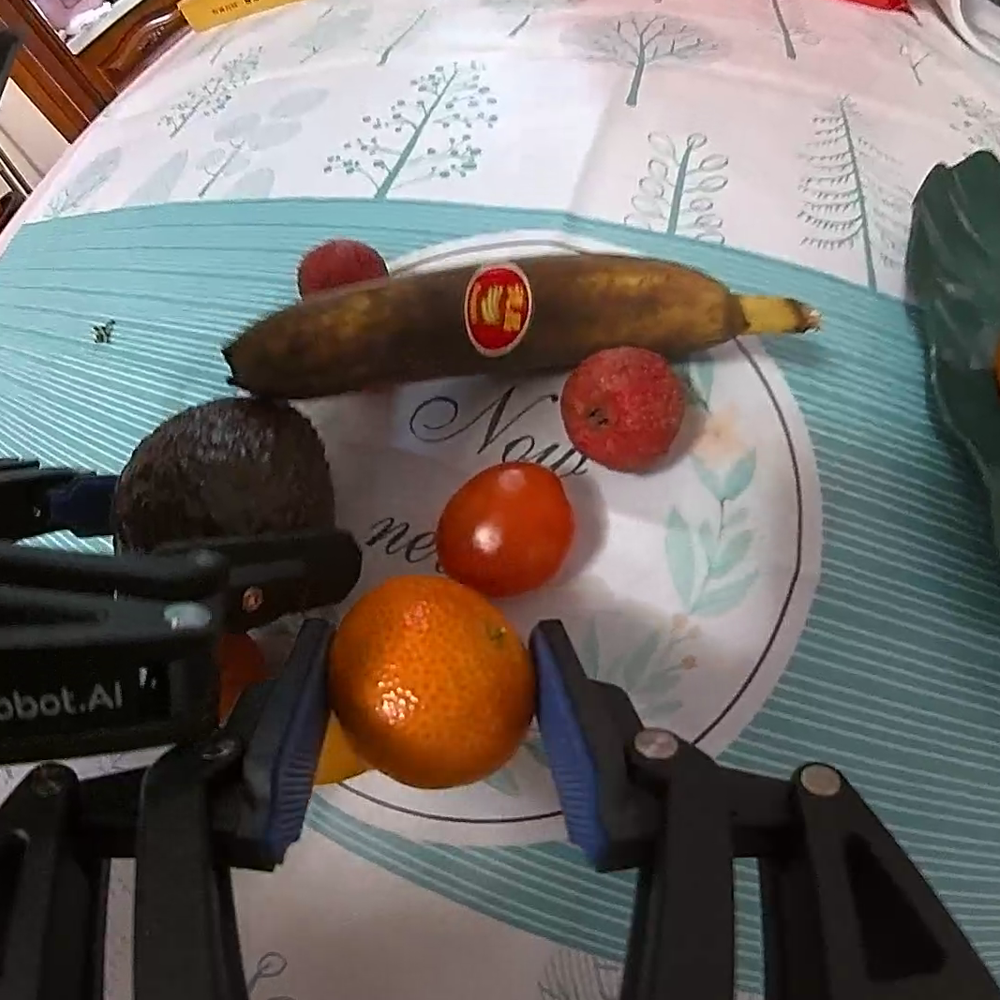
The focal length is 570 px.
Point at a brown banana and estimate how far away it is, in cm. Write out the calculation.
Pixel: (427, 323)
Edges: (513, 260), (525, 372)
Span in pixels = √((525 - 513)² + (372 - 260)²) = 113 px
Actual span ≈ 3.2 cm
Depth = focal length × actual span / span in pixels = 570 × 3.2 / 113 = 16.1 cm
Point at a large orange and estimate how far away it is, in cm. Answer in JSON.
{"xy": [432, 675], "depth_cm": 9.7}
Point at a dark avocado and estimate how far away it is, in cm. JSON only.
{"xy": [234, 468], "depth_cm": 13.0}
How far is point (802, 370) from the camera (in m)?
0.152
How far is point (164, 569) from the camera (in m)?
0.091
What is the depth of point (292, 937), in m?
0.132
